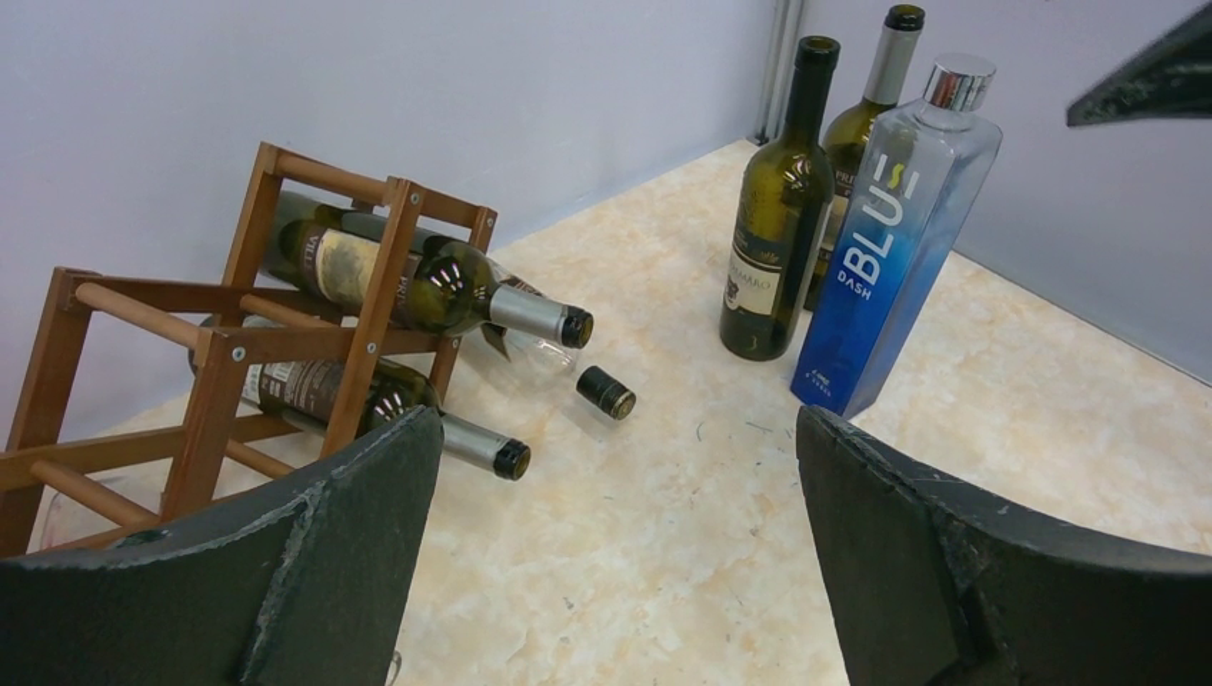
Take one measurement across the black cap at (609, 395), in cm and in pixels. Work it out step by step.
Actual size ≈ 5.2 cm
Opposite edges: (582, 376), (631, 411)
Apparent size = √((631 − 582)² + (411 − 376)²) = 60 px
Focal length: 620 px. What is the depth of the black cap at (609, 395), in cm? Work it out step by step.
Distance from the camera = focal length × actual size / apparent size = 620 × 5.2 / 60 = 53.7 cm
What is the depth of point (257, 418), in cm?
49.0
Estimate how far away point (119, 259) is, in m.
0.512
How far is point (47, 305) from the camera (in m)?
0.344
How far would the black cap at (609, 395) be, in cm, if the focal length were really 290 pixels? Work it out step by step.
Distance from the camera = focal length × actual size / apparent size = 290 × 5.2 / 60 = 25.1 cm
